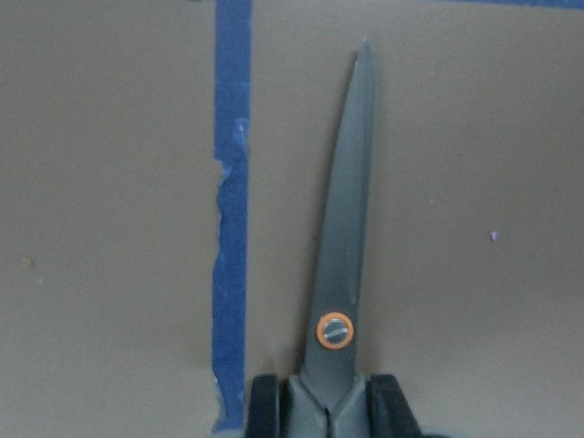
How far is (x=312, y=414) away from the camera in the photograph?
0.142 meters

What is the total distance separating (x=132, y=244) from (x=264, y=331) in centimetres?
4.6

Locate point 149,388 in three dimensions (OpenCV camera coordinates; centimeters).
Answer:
(-4.2, 5.0, 15.0)

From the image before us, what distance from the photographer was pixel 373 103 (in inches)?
5.81

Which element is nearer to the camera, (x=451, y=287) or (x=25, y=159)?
(x=25, y=159)

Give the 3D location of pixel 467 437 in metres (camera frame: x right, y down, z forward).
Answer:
(0.057, 0.071, 0.164)

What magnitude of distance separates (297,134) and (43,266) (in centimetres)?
8.1

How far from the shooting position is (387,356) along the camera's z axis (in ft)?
0.519

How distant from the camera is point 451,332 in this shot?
0.524 feet

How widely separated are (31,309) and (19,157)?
0.141 ft

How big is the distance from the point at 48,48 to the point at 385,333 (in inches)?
4.95

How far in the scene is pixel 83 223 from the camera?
142mm

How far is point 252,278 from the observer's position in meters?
0.150

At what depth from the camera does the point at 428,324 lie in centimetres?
15.9

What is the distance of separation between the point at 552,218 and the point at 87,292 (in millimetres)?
142

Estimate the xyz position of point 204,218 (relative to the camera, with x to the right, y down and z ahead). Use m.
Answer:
(-0.025, 0.000, 0.146)

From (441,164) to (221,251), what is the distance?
7.0 centimetres

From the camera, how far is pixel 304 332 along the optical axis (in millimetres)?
154

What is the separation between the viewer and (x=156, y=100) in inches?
5.52
